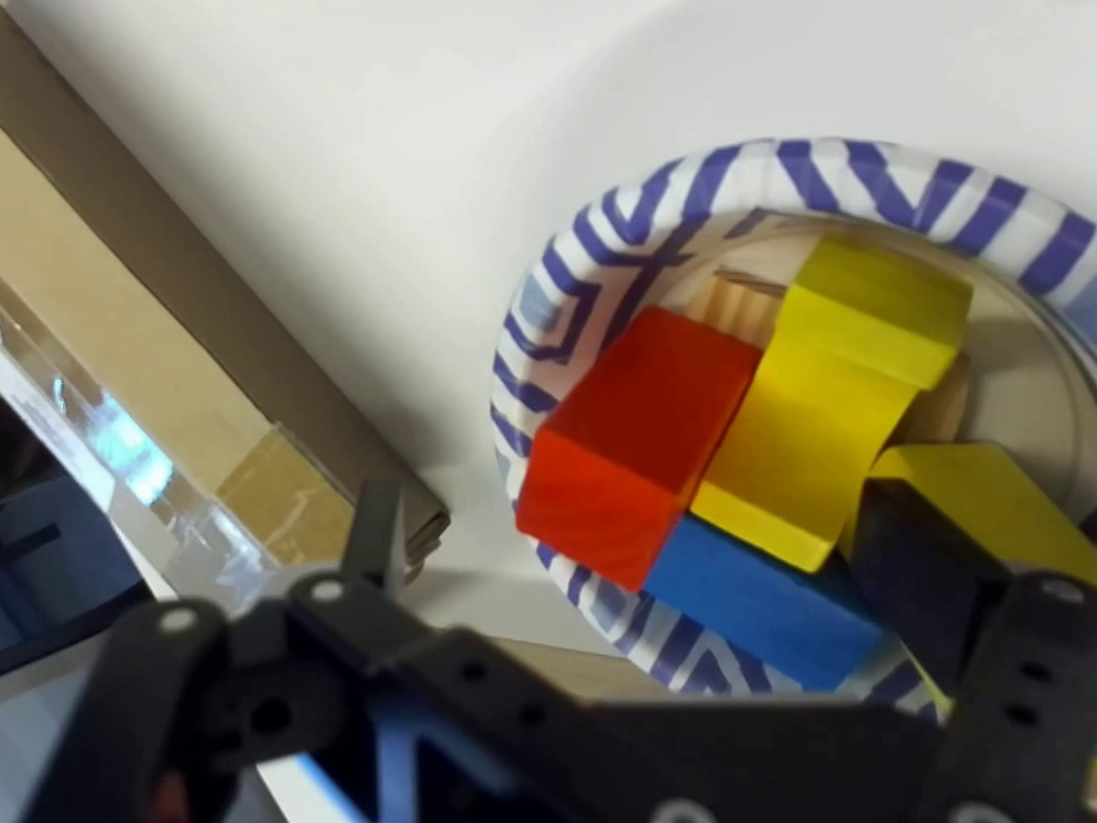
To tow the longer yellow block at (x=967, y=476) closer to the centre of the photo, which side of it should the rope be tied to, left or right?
Left.
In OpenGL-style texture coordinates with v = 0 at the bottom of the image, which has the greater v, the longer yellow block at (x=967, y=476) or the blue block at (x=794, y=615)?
The longer yellow block.
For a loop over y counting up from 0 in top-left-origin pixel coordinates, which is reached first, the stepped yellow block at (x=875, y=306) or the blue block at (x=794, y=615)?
The stepped yellow block.
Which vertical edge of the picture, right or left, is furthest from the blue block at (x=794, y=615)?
Left.
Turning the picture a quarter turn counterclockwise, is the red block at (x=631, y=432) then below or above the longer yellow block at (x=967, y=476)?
Below.
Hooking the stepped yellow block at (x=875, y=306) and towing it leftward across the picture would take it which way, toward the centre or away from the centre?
Toward the centre.
